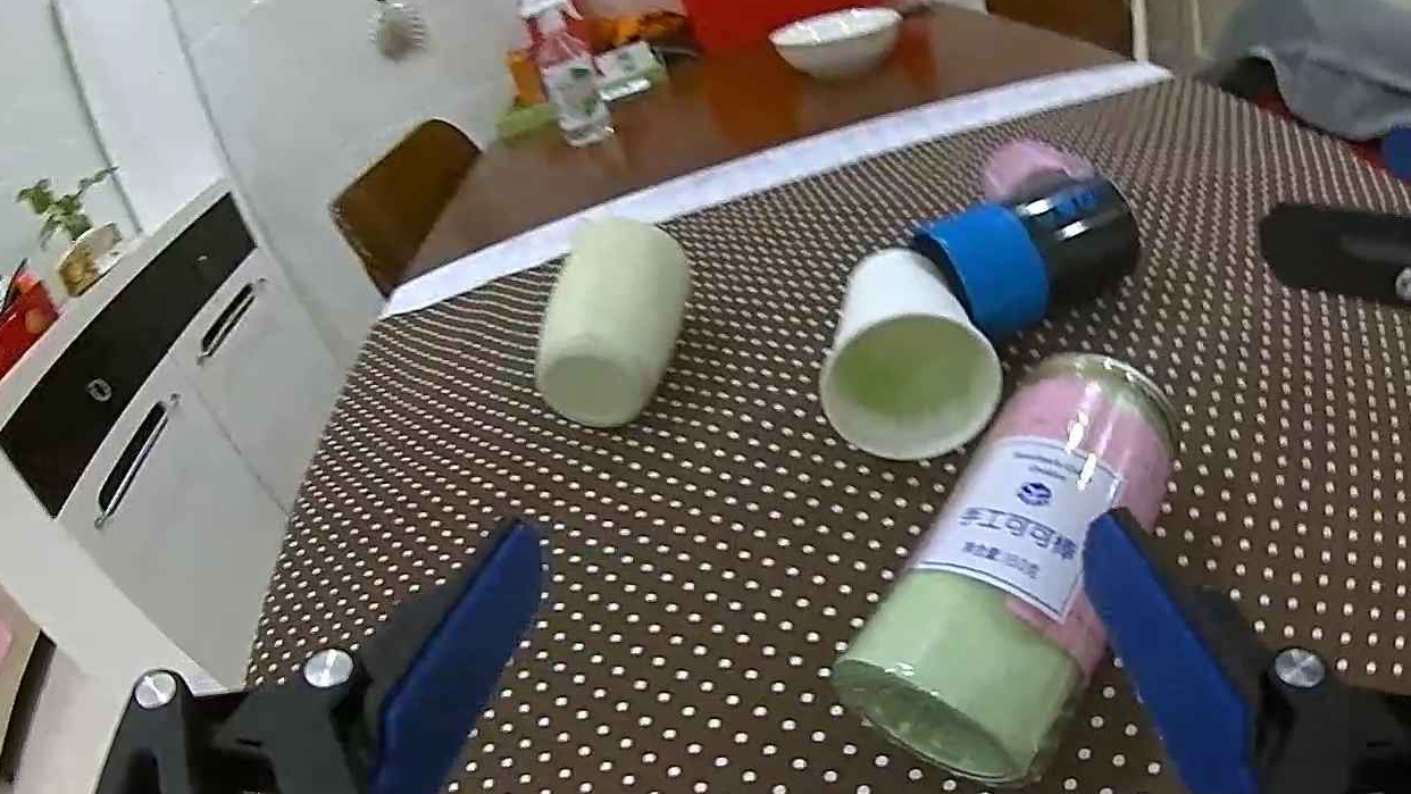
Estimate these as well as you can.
How much distance separates the camera from the white paper cup located at (x=910, y=368)? No need to be exact.
Depth: 30 cm.

The pale green cup located at (x=612, y=337) — how wide is it in reality? No need to be exact.
About 7 cm, judging by the image.

From where this photo was taken, how far away is the pale green cup located at (x=612, y=337)? No need to be exact.
The camera is 34 cm from the pale green cup located at (x=612, y=337).

Measure the straight-line distance from the white paper cup located at (x=910, y=368) to the pale green cup located at (x=612, y=337). No need to be exact.
The distance is about 15 cm.

